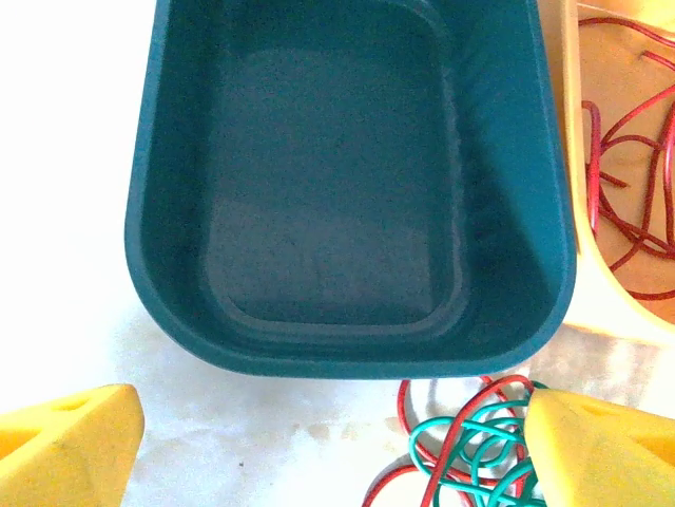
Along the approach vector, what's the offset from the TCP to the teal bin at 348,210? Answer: 13.6 cm
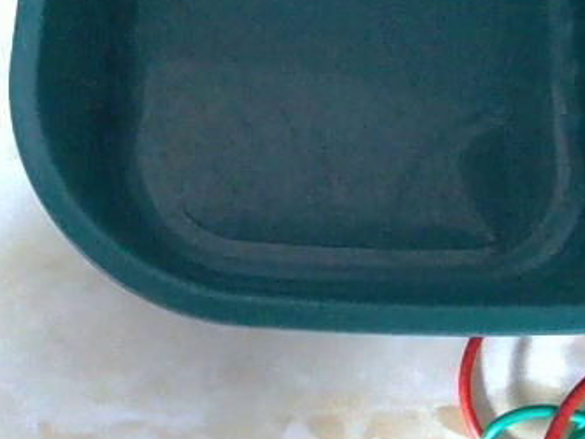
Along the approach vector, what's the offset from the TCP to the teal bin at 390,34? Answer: 14.2 cm
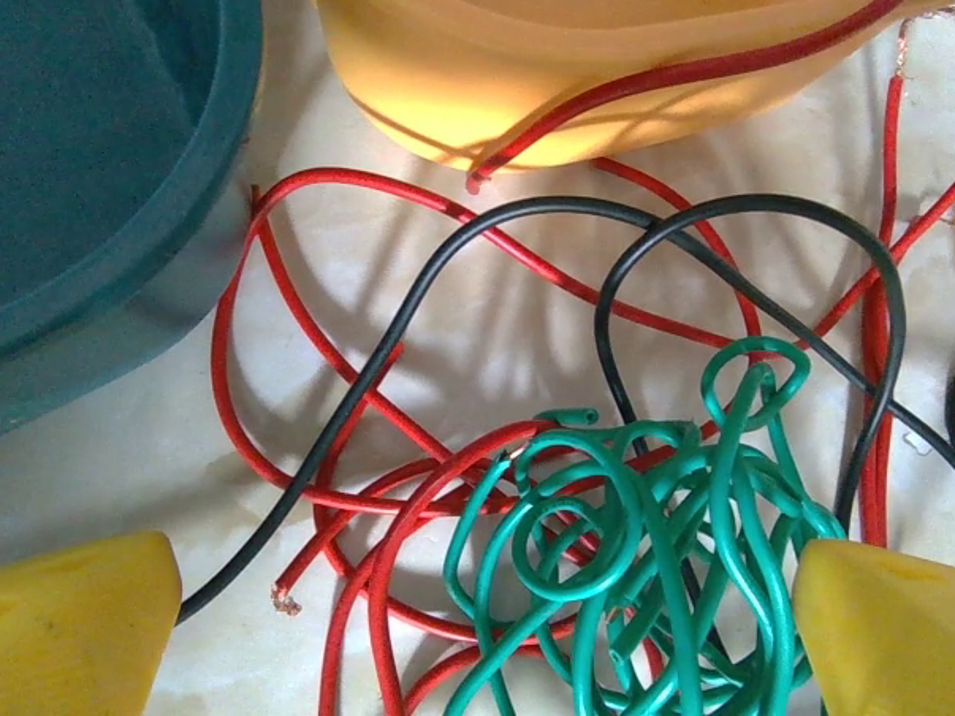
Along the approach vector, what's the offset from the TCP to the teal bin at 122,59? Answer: 9.0 cm
